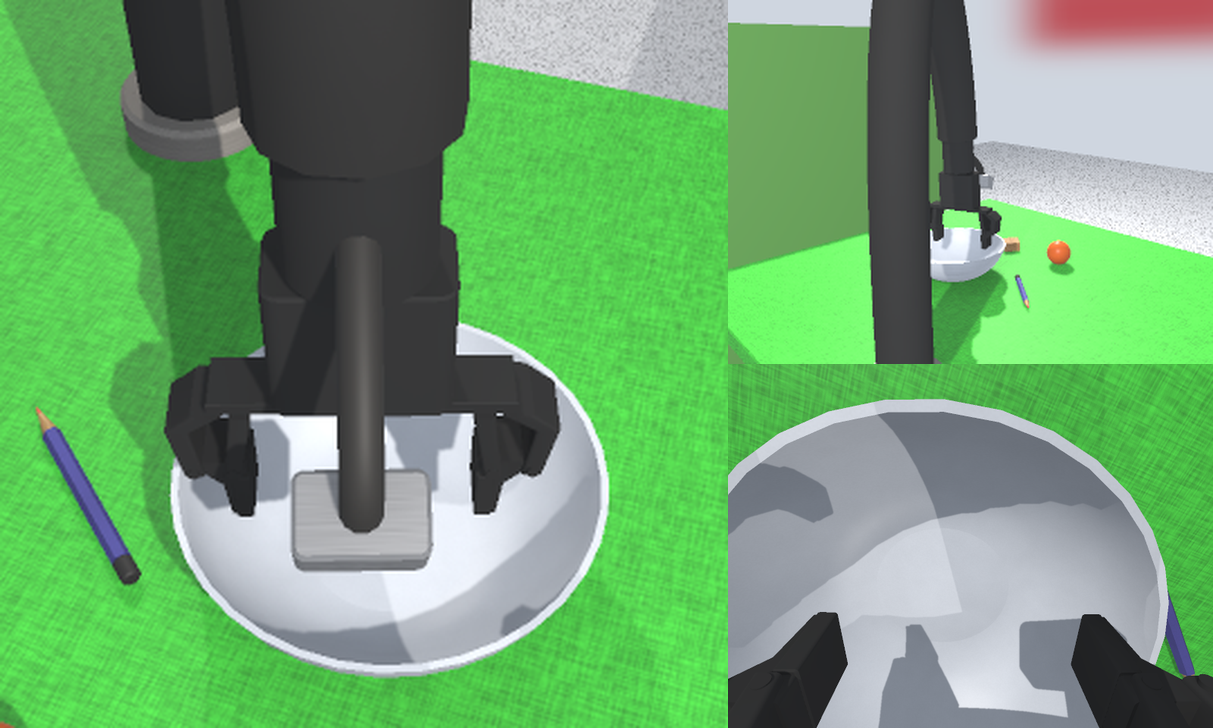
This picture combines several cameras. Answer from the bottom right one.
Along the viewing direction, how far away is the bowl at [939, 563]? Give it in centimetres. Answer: ~14.4 centimetres
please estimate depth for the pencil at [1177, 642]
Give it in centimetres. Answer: ~16.3 centimetres
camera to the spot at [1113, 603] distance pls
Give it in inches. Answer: ~4.7 inches
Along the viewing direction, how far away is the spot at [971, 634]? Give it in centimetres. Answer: ~16.2 centimetres
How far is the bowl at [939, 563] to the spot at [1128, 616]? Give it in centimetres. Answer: ~9.1 centimetres
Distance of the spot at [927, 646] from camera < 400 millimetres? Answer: yes
